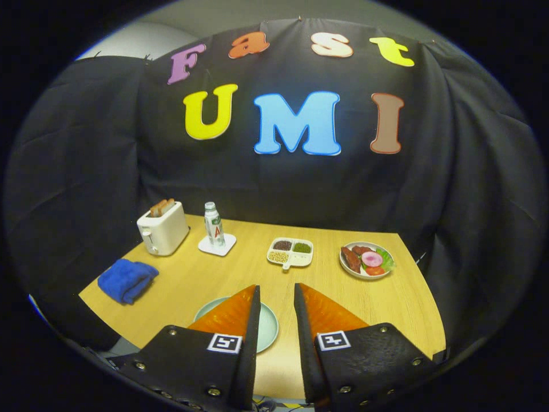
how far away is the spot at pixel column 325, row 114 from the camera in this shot Approximately 640 mm.
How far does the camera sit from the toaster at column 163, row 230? Approximately 599 mm.
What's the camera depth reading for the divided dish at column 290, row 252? Approximately 662 mm.
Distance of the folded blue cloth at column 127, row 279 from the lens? Approximately 371 mm.
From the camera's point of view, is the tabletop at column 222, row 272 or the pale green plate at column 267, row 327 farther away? The tabletop.
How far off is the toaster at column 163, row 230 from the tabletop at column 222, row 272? Approximately 284 mm.
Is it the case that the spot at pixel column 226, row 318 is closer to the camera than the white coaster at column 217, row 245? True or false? True.
